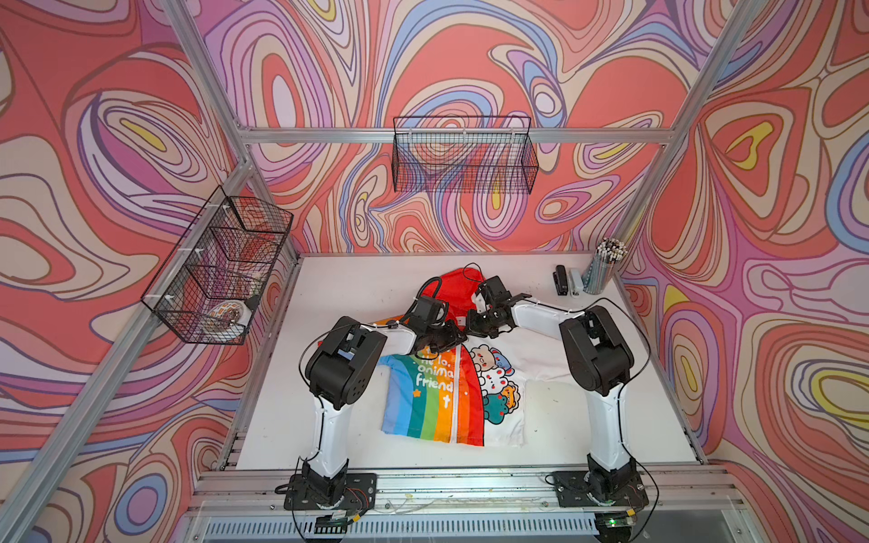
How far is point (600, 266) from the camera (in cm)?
102.2
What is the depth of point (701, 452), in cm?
84.9
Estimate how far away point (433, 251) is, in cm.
126.7
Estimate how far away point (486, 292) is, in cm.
86.0
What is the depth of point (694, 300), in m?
0.867
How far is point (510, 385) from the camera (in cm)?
88.7
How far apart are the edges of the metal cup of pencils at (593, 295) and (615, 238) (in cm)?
19.8
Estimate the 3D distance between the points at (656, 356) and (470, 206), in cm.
75.1
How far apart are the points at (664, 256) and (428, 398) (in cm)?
80.0
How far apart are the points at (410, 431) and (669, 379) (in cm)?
76.1
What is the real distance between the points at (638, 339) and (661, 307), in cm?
11.3
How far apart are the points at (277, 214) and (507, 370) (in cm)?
74.1
